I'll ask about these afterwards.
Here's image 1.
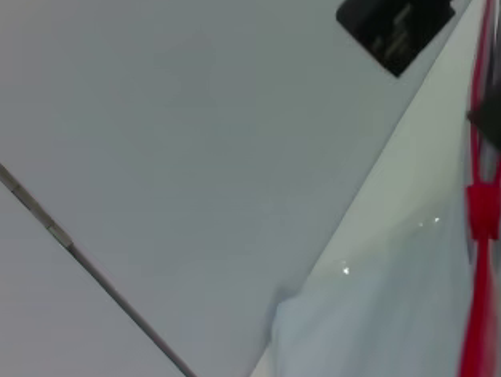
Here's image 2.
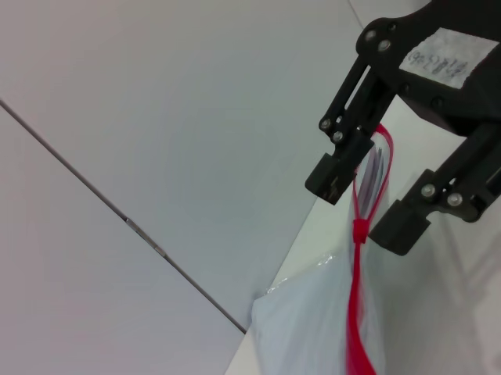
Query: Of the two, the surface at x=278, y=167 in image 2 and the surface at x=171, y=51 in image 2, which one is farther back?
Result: surface at x=278, y=167 in image 2
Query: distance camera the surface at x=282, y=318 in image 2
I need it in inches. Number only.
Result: 16.2
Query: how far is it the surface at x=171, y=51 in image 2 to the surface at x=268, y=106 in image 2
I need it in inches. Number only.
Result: 4.6
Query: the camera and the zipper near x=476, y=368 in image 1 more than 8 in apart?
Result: Yes
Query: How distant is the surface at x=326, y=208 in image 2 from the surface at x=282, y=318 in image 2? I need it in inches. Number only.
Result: 5.1
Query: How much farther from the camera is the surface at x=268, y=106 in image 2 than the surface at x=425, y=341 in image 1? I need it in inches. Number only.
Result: 2.8
